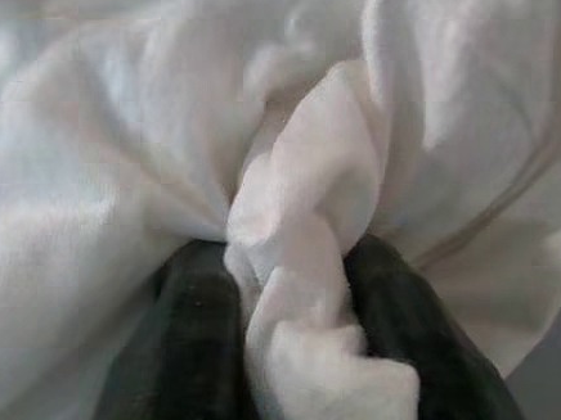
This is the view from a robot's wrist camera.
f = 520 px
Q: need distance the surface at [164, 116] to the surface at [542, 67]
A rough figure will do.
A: Approximately 6 cm.
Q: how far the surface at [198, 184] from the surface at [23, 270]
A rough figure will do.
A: 3 cm or so.
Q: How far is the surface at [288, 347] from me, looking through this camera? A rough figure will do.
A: 6 cm or so.
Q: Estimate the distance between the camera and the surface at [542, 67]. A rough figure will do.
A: 9 cm from the camera.
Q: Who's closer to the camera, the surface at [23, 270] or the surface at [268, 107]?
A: That's the surface at [23, 270].
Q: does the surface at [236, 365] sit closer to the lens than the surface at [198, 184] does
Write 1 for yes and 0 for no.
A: 1
